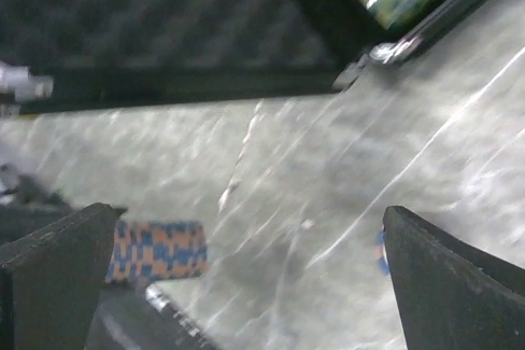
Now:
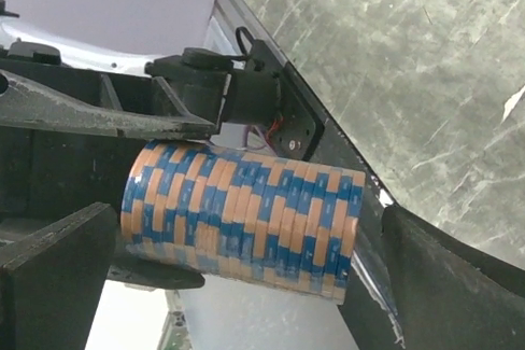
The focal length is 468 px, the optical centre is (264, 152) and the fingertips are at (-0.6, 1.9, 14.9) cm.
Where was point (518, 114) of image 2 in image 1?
[228, 205]
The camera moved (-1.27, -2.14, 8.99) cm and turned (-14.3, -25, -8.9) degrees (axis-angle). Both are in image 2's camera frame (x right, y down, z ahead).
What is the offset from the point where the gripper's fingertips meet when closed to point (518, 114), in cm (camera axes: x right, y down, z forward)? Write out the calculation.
Match in image 1: (228, 205)
Lens distortion: small
With the camera's turn undone = (228, 205) rotated by (14.3, 25, 8.9) degrees = (442, 96)
Shift in x = 442 - 518 = -76 px
Pixels from centre = 442 - 264 = 178 px
Depth = (focal length · move right - pixels from centre · move ahead) / shift = (468 · (-1.27) - 178 · 8.99) / (-76) = (-594.36 - 1600.22) / (-76) = -2194.58 / (-76) = 28.9 cm
Right of the camera = (x - centre x) · depth / focal length = (518 - 264) · 28.9 / 468 = 15.7 cm
Down from the camera = (y - centre y) · depth / focal length = (114 - 152) · 28.9 / 468 = -2.3 cm
Offset = (right, down, depth) - fingertips = (15.7, -2.3, 28.9) - (-0.6, 1.9, 14.9) = (16.3, -4.2, 14.0) cm
Between the fingers? no
